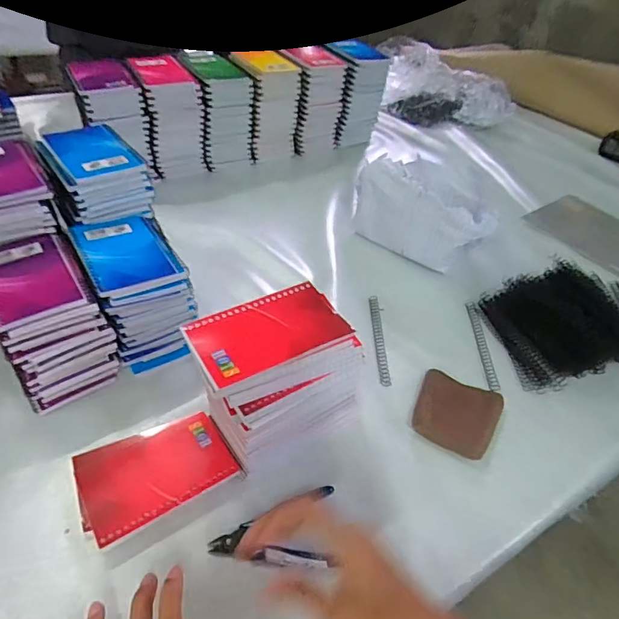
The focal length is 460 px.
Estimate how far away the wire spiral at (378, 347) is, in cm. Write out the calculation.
Edges: (373, 296), (385, 386)
Physical span ≈ 11.9 cm
Span in the image = √((385 - 373)² + (386 - 296)²) = 91 px
Distance from the camera = focal length · physical span / span in the image = 460 · 11.9 / 91 = 60.2 cm
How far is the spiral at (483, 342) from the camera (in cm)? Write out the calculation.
Edges: (470, 303), (495, 392)
Physical span ≈ 12.2 cm
Span in the image = √((495 - 470)² + (392 - 303)²) = 92 px
Distance from the camera = focal length · physical span / span in the image = 460 · 12.2 / 92 = 61.0 cm
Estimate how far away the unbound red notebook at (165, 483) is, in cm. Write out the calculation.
Edges: (79, 511), (220, 432)
Physical span ≈ 15.3 cm
Span in the image = √((220 - 79)² + (511 - 432)²) = 162 px
Distance from the camera = focal length · physical span / span in the image = 460 · 15.3 / 162 = 43.4 cm
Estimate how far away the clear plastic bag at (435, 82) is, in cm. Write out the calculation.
Edges: (378, 46), (511, 112)
Physical span ≈ 36.4 cm
Span in the image = √((511 - 378)² + (112 - 46)²) = 148 px
Distance from the camera = focal length · physical span / span in the image = 460 · 36.4 / 148 = 113.1 cm
